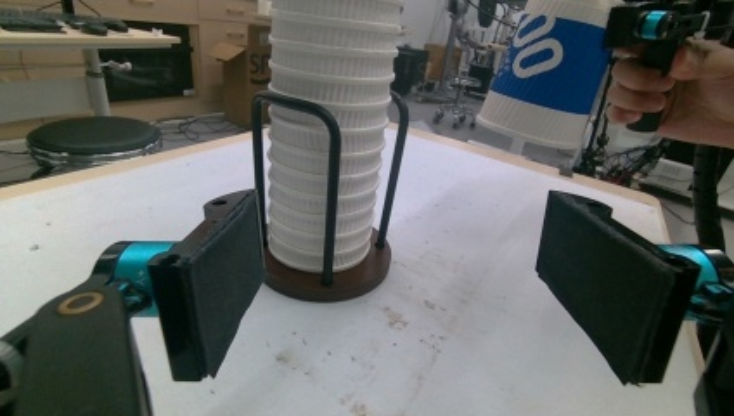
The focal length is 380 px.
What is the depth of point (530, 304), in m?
0.278
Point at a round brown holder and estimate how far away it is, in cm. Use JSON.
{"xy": [291, 281], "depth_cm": 25.3}
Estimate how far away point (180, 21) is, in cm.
239.3
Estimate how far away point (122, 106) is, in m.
2.294
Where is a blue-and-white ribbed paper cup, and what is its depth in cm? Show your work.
Pixel: (540, 96)
Edges: (508, 50), (601, 81)
Size in the image = √((601 − 508)² + (81 − 50)²) = 98 px
Physical size ≈ 6.3 cm
Depth = focal length × physical size / size in the image = 380 × 6.3 / 98 = 24.4 cm
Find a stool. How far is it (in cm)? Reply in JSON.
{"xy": [85, 143], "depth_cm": 98.5}
